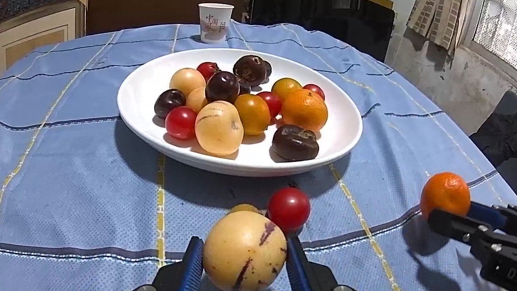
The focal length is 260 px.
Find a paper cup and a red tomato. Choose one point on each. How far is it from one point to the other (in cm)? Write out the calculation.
Paper cup: at (215, 22), depth ≈ 44.3 cm
Red tomato: at (288, 208), depth ≈ 16.8 cm
Gap in the image plane ≈ 34.8 cm
Depth gap = 44.3 − 16.8 = 27.5 cm
Total distance = √(gap in the image plane² + depth gap²) = √(34.8² + 27.5²) = 44.4 cm
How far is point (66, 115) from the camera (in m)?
0.25
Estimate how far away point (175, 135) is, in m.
0.21
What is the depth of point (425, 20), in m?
1.03
